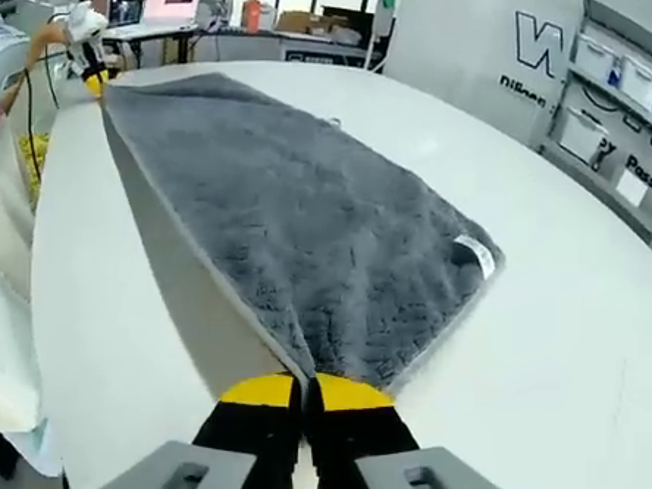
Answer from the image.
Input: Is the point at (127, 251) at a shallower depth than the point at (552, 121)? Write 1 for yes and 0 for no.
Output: 1
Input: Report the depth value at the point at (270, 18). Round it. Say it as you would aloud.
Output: two hundred twenty-nine centimetres
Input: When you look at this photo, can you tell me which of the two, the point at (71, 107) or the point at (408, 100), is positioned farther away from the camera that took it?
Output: the point at (408, 100)
